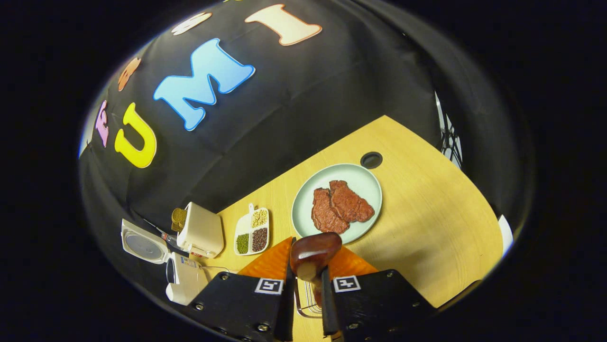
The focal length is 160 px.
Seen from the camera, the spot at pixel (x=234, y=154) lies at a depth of 0.53 m.
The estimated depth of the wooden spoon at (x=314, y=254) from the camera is 0.08 m.
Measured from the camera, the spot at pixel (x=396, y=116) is 0.45 m away.
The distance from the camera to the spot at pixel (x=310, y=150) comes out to 0.56 m.
